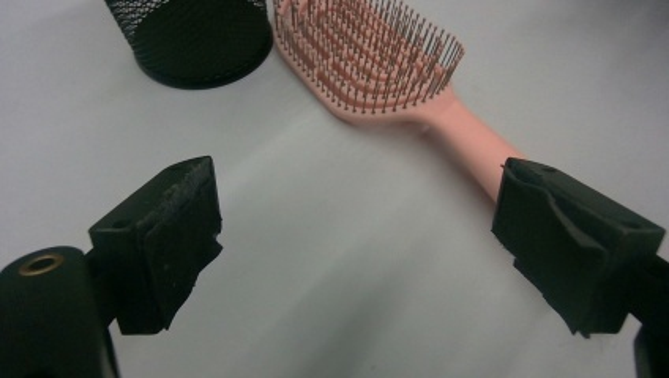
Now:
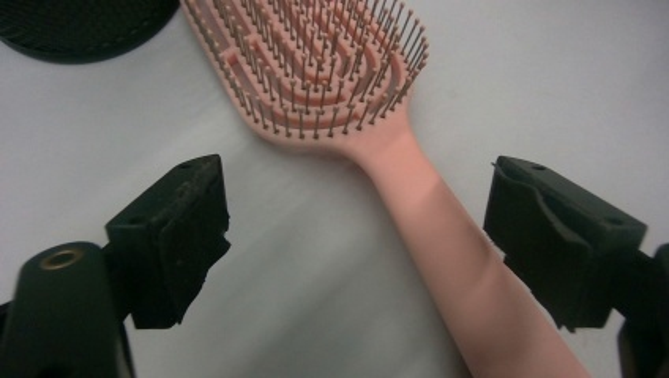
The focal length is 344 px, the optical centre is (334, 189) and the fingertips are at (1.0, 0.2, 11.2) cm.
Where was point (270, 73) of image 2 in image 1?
[347, 78]
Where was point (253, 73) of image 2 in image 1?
[336, 80]
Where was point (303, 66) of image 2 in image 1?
[371, 73]
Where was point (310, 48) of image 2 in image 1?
[374, 62]
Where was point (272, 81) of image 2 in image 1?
[351, 84]
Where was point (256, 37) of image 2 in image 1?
[333, 59]
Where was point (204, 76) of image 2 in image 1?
[297, 89]
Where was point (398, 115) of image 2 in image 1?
[447, 92]
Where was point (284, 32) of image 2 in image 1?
[354, 54]
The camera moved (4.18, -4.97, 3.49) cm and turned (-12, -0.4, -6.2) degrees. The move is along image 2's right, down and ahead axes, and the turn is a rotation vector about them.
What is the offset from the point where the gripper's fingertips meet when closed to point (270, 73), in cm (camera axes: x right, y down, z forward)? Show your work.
Match in image 1: (347, 78)
Lens distortion: small
Without the rotation = (347, 78) rotated by (12, 0.4, 6.2) degrees = (368, -6)
Disparity in x = 368 - 270 = 98 px
Pixels from centre = 368 - 334 = 34 px
Depth = (focal length * move right - pixels from centre * move ahead) / disparity = (344 * 4.18 - 34 * 3.49) / 98 = (1437.92 - 118.66) / 98 = 1319.26 / 98 = 13.5 cm
Right of the camera = (x - centre x) * depth / focal length = (270 - 334) * 13.5 / 344 = -2.5 cm
Down from the camera = (y - centre y) * depth / focal length = (73 - 189) * 13.5 / 344 = -4.6 cm
From the fingertips = (right, down, depth) - fingertips = (-2.5, -4.6, 13.5) - (1.0, 0.2, 11.2) = (-3.5, -4.8, 2.3) cm
Between the fingers? no
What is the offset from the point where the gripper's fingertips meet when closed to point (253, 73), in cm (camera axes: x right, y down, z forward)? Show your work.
Match in image 1: (336, 80)
Lens distortion: small
Without the rotation = (336, 80) rotated by (12, 0.4, 6.2) degrees = (356, -5)
Disparity in x = 356 - 253 = 103 px
Pixels from centre = 356 - 334 = 22 px
Depth = (focal length * move right - pixels from centre * move ahead) / disparity = (344 * 4.18 - 22 * 3.49) / 103 = (1437.92 - 76.78) / 103 = 1361.14 / 103 = 13.2 cm
Right of the camera = (x - centre x) * depth / focal length = (253 - 334) * 13.2 / 344 = -3.1 cm
Down from the camera = (y - centre y) * depth / focal length = (73 - 189) * 13.2 / 344 = -4.5 cm
From the fingertips = (right, down, depth) - fingertips = (-3.1, -4.5, 13.2) - (1.0, 0.2, 11.2) = (-4.1, -4.7, 2.0) cm
Between the fingers? no
